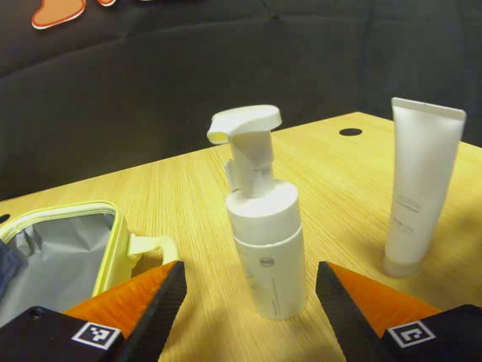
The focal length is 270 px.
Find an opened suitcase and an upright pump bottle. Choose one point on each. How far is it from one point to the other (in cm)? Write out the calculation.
Opened suitcase: at (48, 263), depth ≈ 27.6 cm
Upright pump bottle: at (262, 230), depth ≈ 13.3 cm
Offset across the image ≈ 31.7 cm
Depth offset = 27.6 - 13.3 = 14.3 cm
Total distance = √(offset across the image² + depth offset²) = √(31.7² + 14.3²) = 34.8 cm
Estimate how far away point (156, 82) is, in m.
0.525
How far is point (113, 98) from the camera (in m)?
0.512
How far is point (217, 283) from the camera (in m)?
0.238
